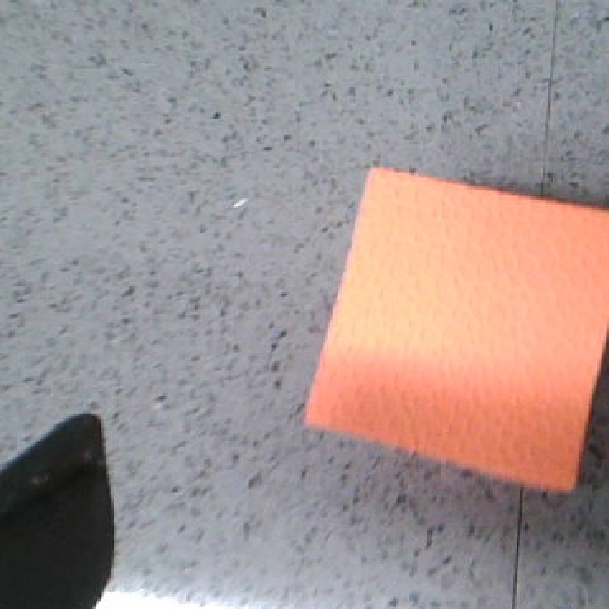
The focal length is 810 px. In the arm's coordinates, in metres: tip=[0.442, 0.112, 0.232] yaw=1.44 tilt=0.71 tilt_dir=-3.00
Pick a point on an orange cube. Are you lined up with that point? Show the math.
Orange cube: at (462, 352)
Spot straight below the gripper: (471, 484)
Error right in the image: about 0.008 m
Error up in the image: about 0.024 m
Image right, in the arm's axes = (cos(yaw), sin(yaw)) = (cos(1.44), sin(1.44)) = (0.130, 0.991)
Image up, in the arm's axes = (-sin(yaw), cos(yaw)) = (-0.991, 0.130)
Move = error right * image right + error up * image up = 0.008 * (0.130, 0.991) + 0.024 * (-0.991, 0.130) = (-0.023, 0.011) m
Goal = tip + move = (0.442, 0.112) + (-0.023, 0.011) = (0.419, 0.123) m
Length of the move = sqrt((-0.023)^2 + 0.011^2) = 0.025 m
Lined up (within 0.02 m)? 0.025 >= 0.02, so no
